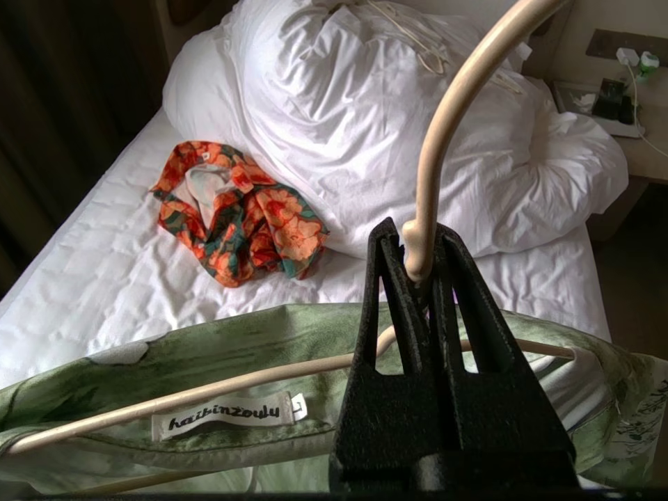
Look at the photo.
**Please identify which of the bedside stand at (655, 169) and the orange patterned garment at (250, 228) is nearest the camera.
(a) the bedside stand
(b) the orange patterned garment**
(b) the orange patterned garment

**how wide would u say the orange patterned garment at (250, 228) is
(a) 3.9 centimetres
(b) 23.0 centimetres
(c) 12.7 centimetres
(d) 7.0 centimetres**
(b) 23.0 centimetres

